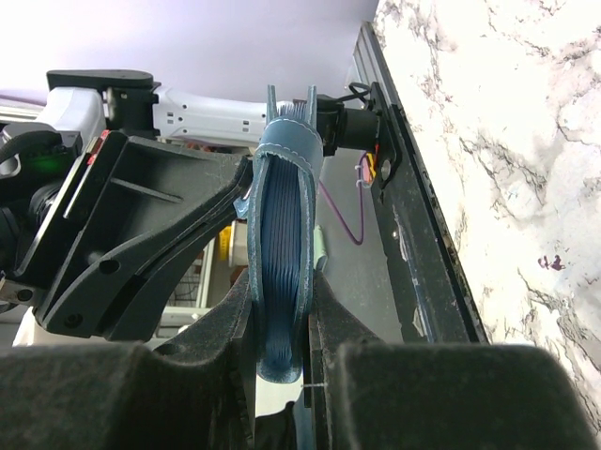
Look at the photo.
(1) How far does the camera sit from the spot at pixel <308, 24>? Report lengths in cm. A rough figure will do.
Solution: 73 centimeters
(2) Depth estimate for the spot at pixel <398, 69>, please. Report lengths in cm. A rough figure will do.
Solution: 54 centimeters
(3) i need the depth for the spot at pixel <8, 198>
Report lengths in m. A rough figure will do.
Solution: 0.25 meters
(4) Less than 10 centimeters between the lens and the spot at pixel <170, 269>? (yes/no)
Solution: no
